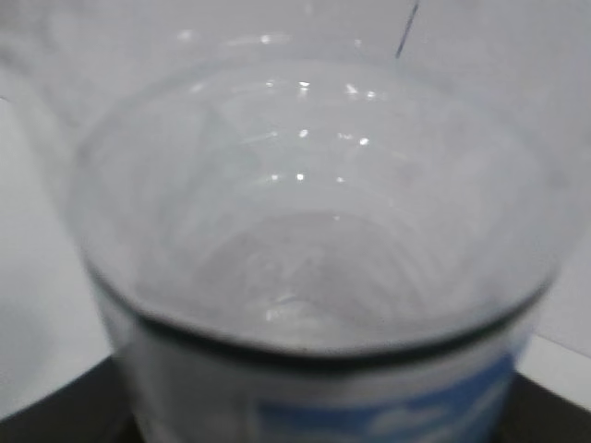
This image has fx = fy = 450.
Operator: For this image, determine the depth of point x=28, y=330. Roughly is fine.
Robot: 15 inches
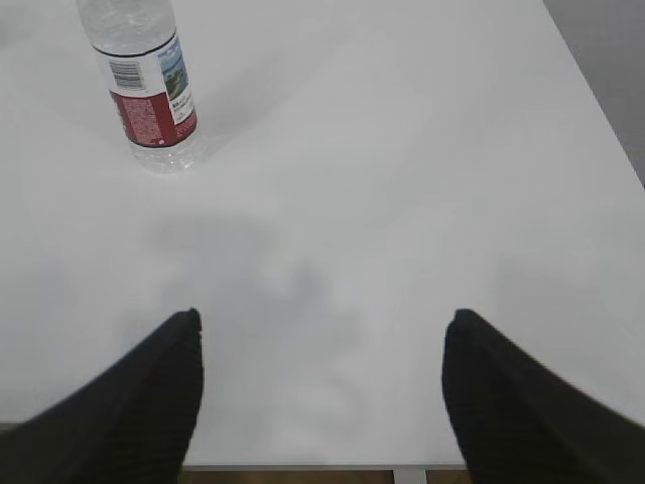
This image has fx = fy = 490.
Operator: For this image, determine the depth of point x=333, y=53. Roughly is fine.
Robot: 22 inches
